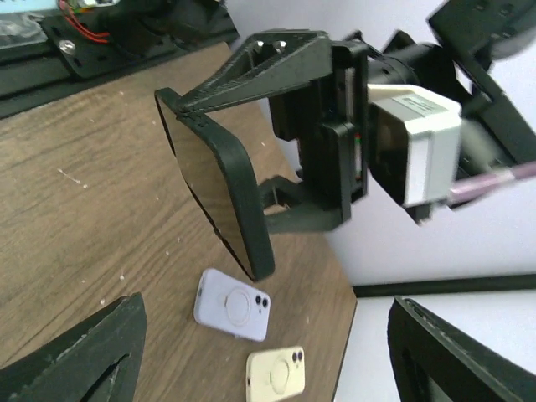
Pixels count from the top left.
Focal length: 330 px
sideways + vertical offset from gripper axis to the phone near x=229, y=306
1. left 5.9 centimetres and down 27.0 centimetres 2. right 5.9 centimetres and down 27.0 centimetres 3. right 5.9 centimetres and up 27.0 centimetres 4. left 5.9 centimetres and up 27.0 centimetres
1
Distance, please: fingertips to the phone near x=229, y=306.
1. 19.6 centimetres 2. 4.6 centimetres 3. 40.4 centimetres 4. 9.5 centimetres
3
